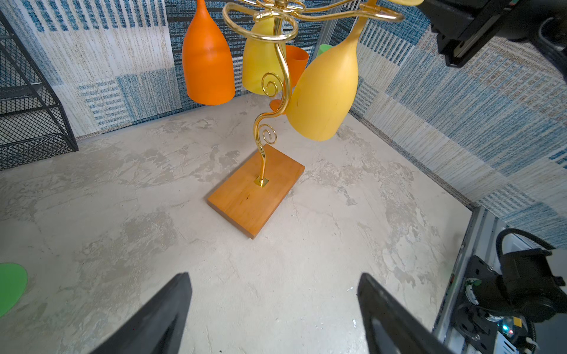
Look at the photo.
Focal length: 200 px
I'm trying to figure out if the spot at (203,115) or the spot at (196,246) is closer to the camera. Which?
The spot at (196,246).

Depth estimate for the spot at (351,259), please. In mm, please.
413 mm.

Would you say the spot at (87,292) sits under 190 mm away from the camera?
No.

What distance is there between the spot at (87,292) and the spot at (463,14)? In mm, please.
542 mm.

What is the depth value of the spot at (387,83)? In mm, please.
672 mm.

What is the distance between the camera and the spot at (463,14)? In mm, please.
173 mm.

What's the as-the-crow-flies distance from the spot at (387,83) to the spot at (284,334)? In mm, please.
734 mm.

